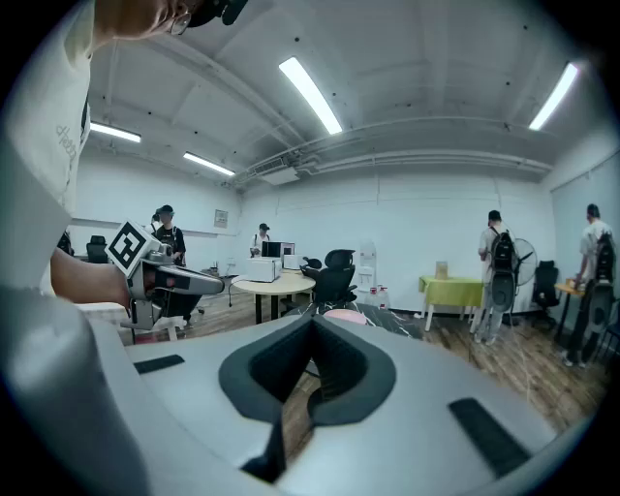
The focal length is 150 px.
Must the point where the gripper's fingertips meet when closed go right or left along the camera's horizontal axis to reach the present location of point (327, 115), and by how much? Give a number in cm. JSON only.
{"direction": "right", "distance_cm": 22.2}

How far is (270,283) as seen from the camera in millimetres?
1557

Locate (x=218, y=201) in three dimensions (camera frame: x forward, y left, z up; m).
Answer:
(4.258, 3.032, 1.482)

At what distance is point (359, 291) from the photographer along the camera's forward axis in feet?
8.132

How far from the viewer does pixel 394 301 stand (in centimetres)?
235.4

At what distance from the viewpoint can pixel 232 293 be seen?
3.159 m

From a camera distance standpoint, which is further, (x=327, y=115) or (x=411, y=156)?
(x=411, y=156)

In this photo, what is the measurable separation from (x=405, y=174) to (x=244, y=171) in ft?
13.299

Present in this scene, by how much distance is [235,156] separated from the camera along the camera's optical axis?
10.782ft

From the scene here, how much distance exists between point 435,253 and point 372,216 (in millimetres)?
1313

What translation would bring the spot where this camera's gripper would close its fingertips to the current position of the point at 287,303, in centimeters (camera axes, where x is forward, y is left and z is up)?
(118.3, 20.9, -47.7)

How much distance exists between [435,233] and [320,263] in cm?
208.2

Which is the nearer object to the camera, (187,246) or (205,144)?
(205,144)

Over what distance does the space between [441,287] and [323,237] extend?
2.316m

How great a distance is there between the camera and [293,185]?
3.730 meters

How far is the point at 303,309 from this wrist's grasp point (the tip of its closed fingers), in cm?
95.5

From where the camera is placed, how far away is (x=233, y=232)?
4860 mm

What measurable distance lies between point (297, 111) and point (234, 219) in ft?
13.144

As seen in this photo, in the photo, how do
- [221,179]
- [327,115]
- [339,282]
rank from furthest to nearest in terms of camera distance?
1. [221,179]
2. [327,115]
3. [339,282]

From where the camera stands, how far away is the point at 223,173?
3.707 meters

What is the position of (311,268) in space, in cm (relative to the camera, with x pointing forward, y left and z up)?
(185.4, -0.9, -29.0)

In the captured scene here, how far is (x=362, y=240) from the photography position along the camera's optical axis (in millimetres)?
2686

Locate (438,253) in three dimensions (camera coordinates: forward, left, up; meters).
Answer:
(2.035, -2.165, -0.124)

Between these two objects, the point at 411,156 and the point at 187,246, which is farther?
the point at 187,246

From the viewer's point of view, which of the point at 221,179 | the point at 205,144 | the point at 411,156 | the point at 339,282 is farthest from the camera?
the point at 221,179

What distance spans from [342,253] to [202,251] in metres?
4.542

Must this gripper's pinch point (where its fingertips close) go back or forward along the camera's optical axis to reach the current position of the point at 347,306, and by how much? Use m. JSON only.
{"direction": "forward", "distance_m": 0.940}
